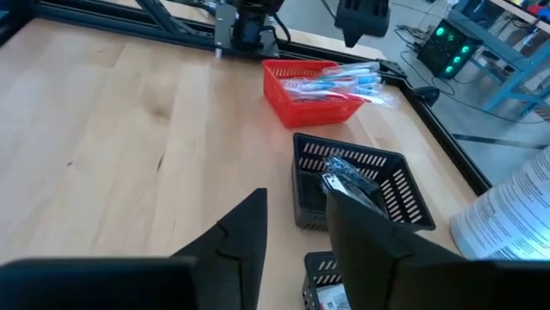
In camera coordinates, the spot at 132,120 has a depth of 0.354 meters.
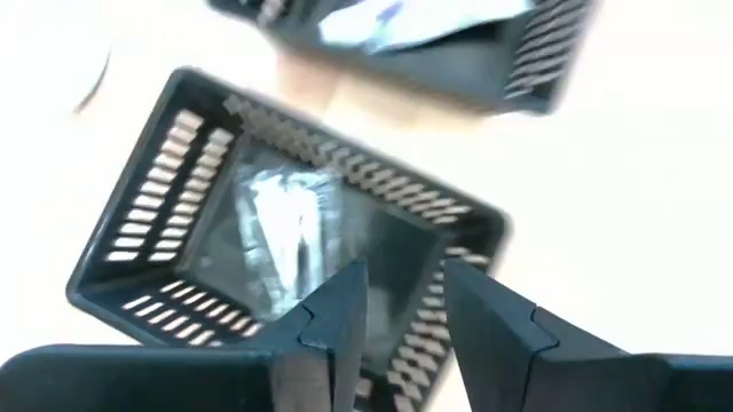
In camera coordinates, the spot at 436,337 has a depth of 0.160 meters.
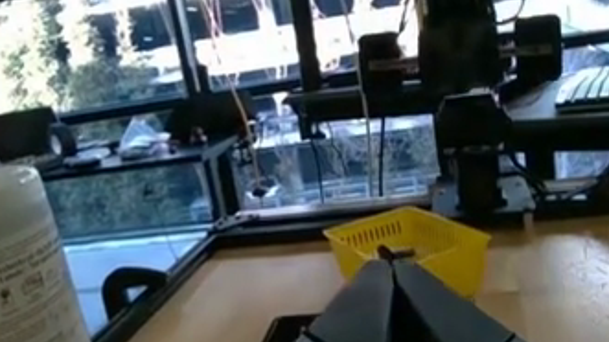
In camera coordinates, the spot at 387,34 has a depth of 0.584 meters.
